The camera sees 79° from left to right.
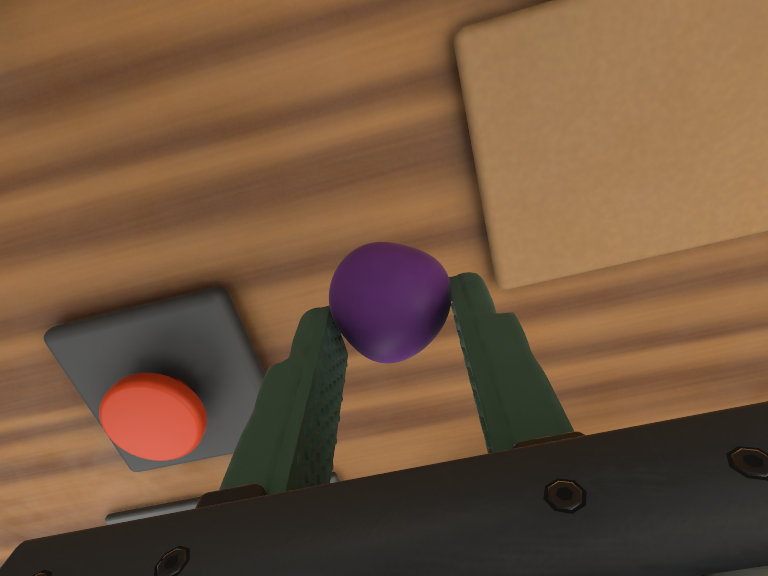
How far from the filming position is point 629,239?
29.3 centimetres

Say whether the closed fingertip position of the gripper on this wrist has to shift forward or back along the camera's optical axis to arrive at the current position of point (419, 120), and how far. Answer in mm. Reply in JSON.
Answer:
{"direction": "forward", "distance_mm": 125}

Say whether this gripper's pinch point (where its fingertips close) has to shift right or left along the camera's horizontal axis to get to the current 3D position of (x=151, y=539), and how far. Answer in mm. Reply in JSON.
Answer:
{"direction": "left", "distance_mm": 36}

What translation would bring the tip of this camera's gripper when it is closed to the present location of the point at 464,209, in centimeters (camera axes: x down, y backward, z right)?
(-6.0, -14.8, 4.8)

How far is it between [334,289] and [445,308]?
34mm

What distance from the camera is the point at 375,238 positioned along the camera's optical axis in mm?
310

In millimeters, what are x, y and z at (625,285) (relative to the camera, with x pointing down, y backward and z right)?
(-2, -323, 167)

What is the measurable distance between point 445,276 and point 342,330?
3.5 centimetres

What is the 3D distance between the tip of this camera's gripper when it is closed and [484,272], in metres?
0.181

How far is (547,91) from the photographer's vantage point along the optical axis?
256 millimetres

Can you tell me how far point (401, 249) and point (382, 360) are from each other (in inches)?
1.31

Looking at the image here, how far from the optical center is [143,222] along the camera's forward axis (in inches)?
12.08

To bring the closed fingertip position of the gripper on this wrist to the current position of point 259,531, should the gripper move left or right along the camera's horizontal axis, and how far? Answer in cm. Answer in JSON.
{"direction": "left", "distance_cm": 2.0}

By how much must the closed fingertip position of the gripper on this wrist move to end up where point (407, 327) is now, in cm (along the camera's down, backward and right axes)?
(0.1, 2.4, 0.3)

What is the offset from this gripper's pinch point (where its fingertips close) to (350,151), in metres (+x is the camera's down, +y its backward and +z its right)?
(-0.093, -0.134, -0.024)

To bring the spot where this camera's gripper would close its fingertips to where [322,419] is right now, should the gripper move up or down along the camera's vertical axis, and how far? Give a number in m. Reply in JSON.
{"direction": "down", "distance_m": 0.023}

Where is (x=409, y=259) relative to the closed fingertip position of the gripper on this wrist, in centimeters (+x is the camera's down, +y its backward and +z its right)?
(-1.8, 2.0, 0.3)

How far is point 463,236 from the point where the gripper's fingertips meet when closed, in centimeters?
17.0

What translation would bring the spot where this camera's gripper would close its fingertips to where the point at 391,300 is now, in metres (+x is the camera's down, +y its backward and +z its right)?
(-0.006, 0.024, -0.002)

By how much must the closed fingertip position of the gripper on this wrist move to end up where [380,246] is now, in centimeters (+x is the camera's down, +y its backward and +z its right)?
(-2.2, 1.4, -0.5)
